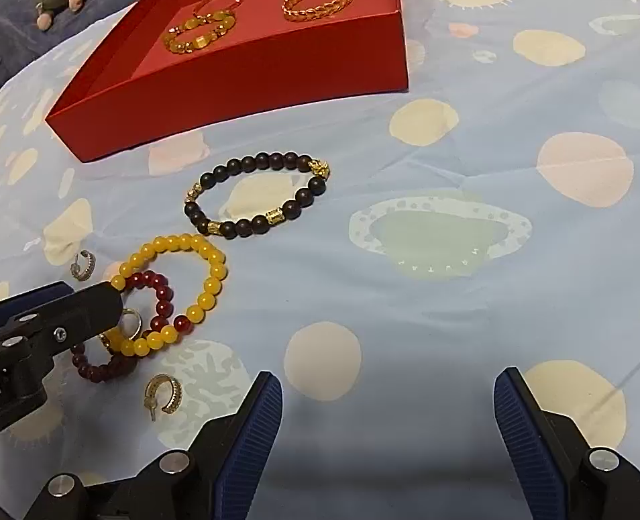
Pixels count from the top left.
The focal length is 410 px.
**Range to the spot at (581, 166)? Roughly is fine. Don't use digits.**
sixteen centimetres

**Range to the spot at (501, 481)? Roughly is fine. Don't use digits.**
eleven centimetres

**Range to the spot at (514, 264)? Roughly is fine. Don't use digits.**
fifteen centimetres

